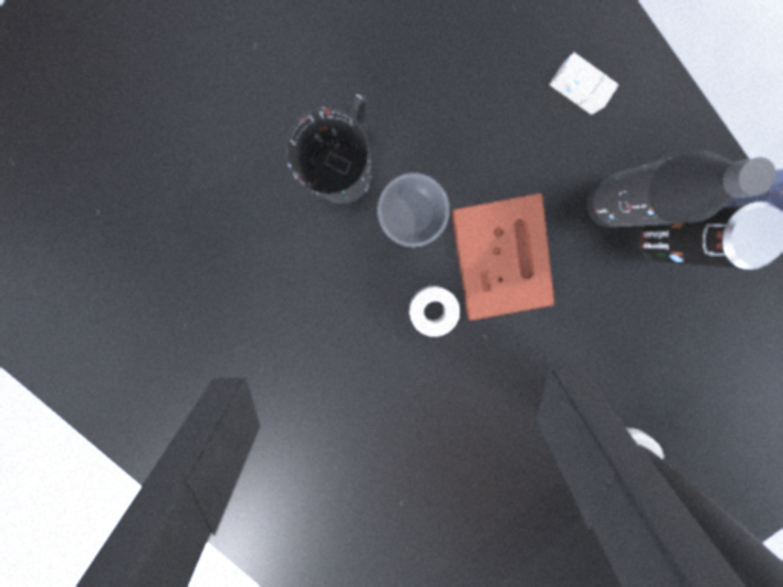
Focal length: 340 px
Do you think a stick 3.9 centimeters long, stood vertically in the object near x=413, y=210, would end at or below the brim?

No

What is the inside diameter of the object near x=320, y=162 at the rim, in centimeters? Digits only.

7.9

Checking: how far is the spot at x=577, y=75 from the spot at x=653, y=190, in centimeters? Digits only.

17.1

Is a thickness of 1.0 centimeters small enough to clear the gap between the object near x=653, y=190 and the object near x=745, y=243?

Yes

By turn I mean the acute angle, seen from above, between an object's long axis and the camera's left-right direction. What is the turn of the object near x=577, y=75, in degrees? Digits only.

32

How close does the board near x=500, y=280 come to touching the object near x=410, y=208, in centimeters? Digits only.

1.2

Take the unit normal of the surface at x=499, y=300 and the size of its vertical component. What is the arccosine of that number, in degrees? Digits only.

0

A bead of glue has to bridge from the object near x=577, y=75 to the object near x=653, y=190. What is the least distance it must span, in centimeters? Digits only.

8.0

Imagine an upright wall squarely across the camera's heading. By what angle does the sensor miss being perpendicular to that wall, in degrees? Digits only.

9

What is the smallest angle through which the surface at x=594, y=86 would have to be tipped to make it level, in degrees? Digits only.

1

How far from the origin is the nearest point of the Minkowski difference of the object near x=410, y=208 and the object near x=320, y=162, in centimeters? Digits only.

2.1

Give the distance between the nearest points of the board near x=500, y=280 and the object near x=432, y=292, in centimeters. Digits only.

1.4

